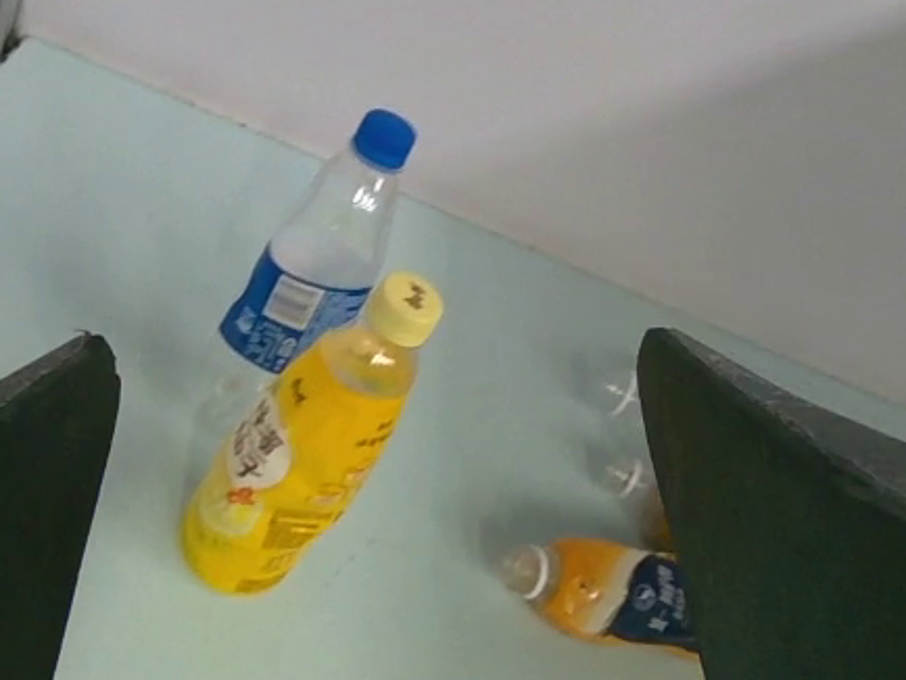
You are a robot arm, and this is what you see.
(1) Find the left/right offset of the blue cap @ (383, 142) relative to the tips of the gripper. Use mm. Roughly is fine.
Solution: 2 to the right
(2) How distant is the orange-yellow bottle @ (303, 447) from the gripper fingertips, in mm? Roughly is fine.
Solution: 272
(3) is the yellow cap @ (408, 301) left of the jaws
(Y/N)
Solution: N
